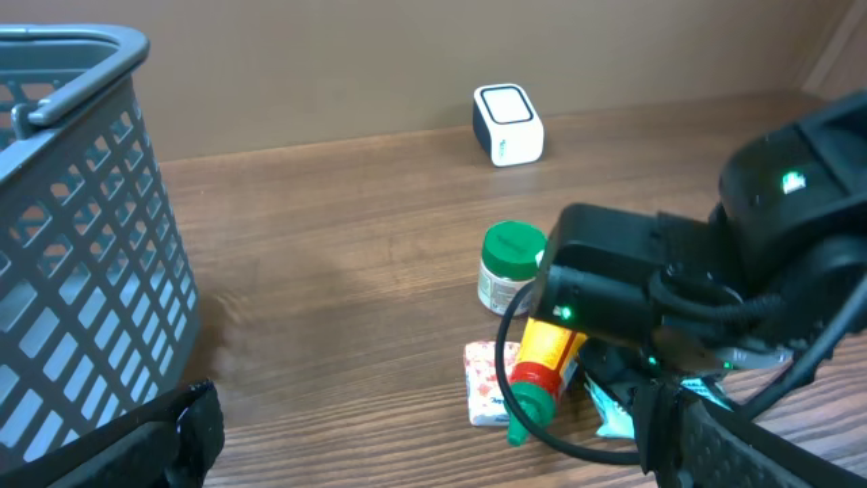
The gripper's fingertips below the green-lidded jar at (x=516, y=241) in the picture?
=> yes
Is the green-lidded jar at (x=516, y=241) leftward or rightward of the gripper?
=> right
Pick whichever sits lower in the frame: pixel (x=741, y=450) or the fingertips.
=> pixel (x=741, y=450)
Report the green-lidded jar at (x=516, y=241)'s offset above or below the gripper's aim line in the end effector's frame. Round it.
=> 0.12m down
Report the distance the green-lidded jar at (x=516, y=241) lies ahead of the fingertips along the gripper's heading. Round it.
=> roughly 0.33m
